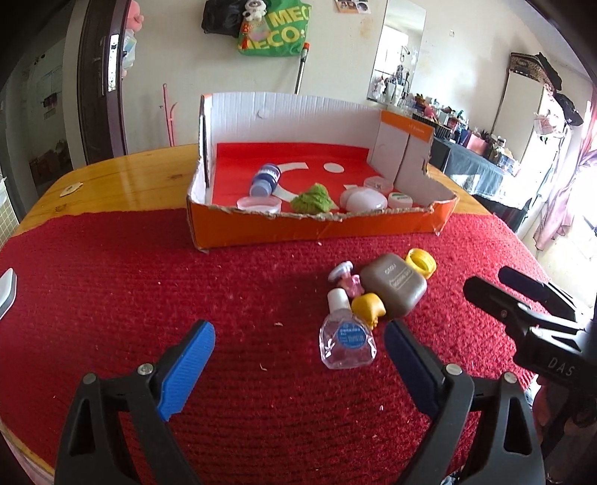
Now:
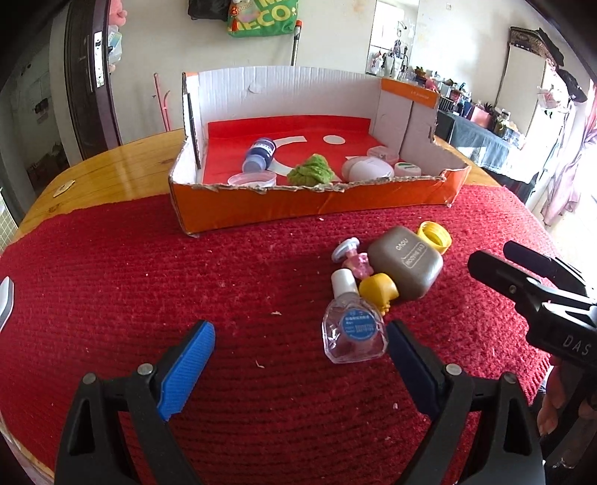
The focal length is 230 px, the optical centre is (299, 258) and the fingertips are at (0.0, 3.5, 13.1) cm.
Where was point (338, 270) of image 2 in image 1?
[334, 289]
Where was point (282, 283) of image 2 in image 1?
[284, 299]
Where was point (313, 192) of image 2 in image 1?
[315, 221]
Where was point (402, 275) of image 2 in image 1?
[389, 295]
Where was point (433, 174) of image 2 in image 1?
[423, 205]
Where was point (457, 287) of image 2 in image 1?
[440, 307]
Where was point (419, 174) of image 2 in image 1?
[410, 206]
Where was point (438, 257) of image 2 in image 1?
[422, 281]
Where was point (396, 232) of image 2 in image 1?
[386, 258]
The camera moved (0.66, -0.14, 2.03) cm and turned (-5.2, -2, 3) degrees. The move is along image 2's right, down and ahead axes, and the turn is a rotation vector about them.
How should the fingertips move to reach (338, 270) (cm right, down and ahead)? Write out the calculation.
In image 1: (334, 289)
Lens distortion: small
With the camera's turn undone = (334, 289) rotated by (5.2, 2, -3) degrees = (343, 266)
Parallax in x = 343 - 338 = 5 px, too small to triangulate
Depth by eye ≈ 13.5 cm
Right of the camera = (x - centre x) · depth / focal length = (338 - 299) · 13.5 / 230 = 2.3 cm
Down from the camera = (y - centre y) · depth / focal length = (270 - 258) · 13.5 / 230 = 0.7 cm
Offset = (right, down, depth) - fingertips = (2.3, 0.7, 13.5) - (0.0, 3.5, 13.1) = (2.3, -2.8, 0.4) cm
Is that point where the fingertips would close? no
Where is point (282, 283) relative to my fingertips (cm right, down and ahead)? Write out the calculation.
In image 1: (284, 299)
Lens distortion: small
With the camera's turn undone = (284, 299) rotated by (5.2, 2, -3) degrees = (294, 278)
Parallax in x = 294 - 282 = 12 px
Pixels from centre = 294 - 299 = -5 px
Depth = (focal length · move right - pixels from centre · move ahead) / parallax = (230 · 0.66 - (-5) · 2.03) / 12 = (151.8 - (-10.15)) / 12 = 161.95 / 12 = 13.5 cm
Right of the camera = (x - centre x) · depth / focal length = (282 - 299) · 13.5 / 230 = -1.0 cm
Down from the camera = (y - centre y) · depth / focal length = (283 - 258) · 13.5 / 230 = 1.5 cm
Offset = (right, down, depth) - fingertips = (-1.0, 1.5, 13.5) - (0.0, 3.5, 13.1) = (-1.0, -2.0, 0.4) cm
Is that point where the fingertips would close? maybe
